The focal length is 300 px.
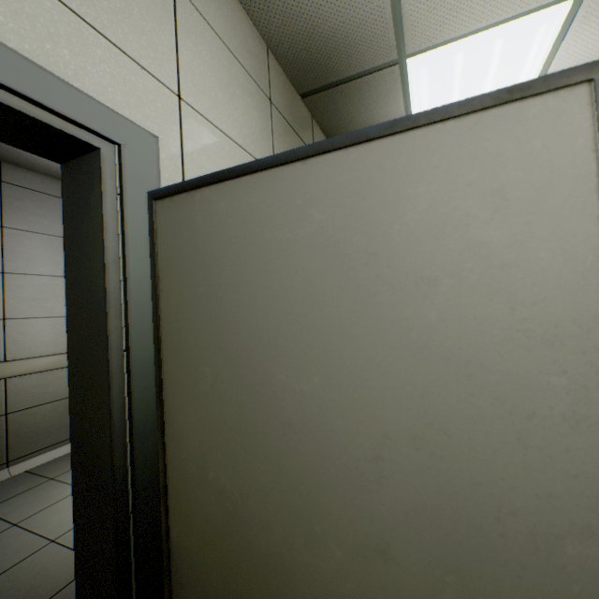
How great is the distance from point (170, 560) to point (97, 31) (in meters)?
1.68

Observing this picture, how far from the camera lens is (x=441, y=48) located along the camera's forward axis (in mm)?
2084

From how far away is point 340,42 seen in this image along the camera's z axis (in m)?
1.99

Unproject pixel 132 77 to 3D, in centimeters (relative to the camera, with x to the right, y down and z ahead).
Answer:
(-57, -75, 102)

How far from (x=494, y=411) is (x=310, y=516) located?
1.74ft

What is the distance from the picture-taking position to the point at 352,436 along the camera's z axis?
74cm

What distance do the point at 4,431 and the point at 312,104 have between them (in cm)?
439

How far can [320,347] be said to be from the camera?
77 cm

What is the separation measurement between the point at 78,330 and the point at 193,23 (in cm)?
138

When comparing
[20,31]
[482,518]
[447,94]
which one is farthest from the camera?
[447,94]

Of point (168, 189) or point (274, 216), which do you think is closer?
point (274, 216)

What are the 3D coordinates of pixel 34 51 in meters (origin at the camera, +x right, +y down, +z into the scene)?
(-0.67, -0.63, 0.76)

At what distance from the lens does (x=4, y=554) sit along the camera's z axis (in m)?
2.03

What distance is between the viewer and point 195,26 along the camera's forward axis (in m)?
1.33

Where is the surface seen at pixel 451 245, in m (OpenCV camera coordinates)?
(0.33, -0.12, 0.65)

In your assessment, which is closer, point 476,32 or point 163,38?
point 163,38

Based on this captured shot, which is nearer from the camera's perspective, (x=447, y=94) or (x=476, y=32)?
(x=476, y=32)

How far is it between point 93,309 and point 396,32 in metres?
2.41

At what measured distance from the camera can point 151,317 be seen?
1000 millimetres

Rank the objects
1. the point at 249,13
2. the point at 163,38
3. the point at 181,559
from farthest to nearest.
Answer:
the point at 249,13
the point at 163,38
the point at 181,559

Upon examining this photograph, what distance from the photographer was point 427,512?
26.4 inches

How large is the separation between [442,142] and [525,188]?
0.64 ft

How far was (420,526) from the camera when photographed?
2.22 ft
